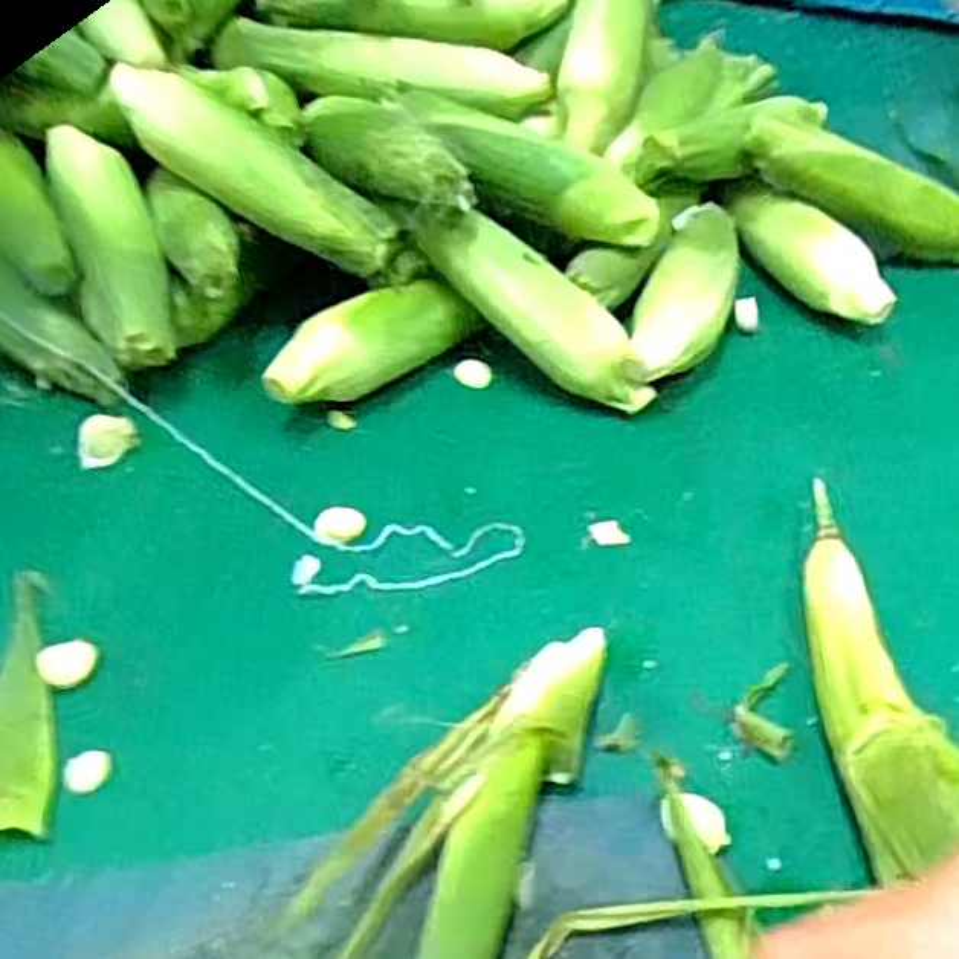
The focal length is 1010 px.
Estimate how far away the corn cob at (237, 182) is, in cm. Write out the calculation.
Edge pixels: (109, 77), (392, 259)
Real span: about 23.2 cm
Apparent span = sqrt((392 - 109)^2 + (259 - 77)^2) = 336 px
Depth = focal length * real span / apparent span = 1010 * 23.2 / 336 = 69.7 cm
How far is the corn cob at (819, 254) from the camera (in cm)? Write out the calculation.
Edge pixels: (725, 189), (890, 314)
Real span: about 15.7 cm
Apparent span = sqrt((890 - 725)^2 + (314 - 189)^2) = 207 px
Depth = focal length * real span / apparent span = 1010 * 15.7 / 207 = 76.6 cm
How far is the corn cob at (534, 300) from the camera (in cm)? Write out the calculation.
Edge pixels: (427, 210), (643, 408)
Real span: about 19.7 cm
Apparent span = sqrt((643 - 427)^2 + (408 - 210)^2) = 293 px
Depth = focal length * real span / apparent span = 1010 * 19.7 / 293 = 67.9 cm
